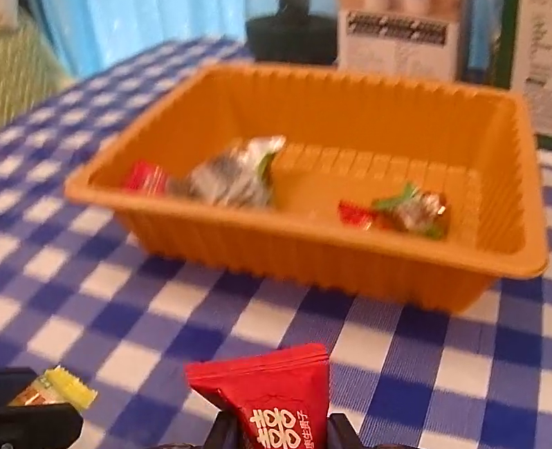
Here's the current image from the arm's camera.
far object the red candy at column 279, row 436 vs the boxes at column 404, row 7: the boxes
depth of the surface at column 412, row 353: 259 mm
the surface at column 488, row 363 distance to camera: 249 mm
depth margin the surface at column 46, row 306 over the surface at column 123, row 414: 69 mm
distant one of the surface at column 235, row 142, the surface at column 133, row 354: the surface at column 235, row 142
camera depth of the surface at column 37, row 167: 467 mm
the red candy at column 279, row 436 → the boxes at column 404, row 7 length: 496 mm
